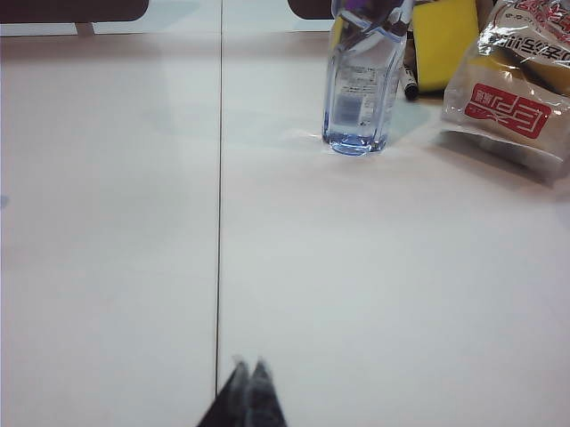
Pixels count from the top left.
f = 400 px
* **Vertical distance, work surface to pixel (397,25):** 0.106 metres
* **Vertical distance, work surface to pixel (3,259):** 0.000 metres
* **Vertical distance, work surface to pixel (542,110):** 0.057 metres
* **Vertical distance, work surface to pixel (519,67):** 0.073 metres
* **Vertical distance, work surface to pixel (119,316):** 0.000 metres
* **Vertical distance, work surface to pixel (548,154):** 0.027 metres
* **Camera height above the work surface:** 0.195 metres
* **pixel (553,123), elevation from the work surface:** 0.051 metres
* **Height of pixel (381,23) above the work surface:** 0.108 metres
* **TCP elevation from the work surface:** 0.104 metres
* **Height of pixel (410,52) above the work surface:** 0.031 metres
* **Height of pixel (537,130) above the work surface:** 0.043 metres
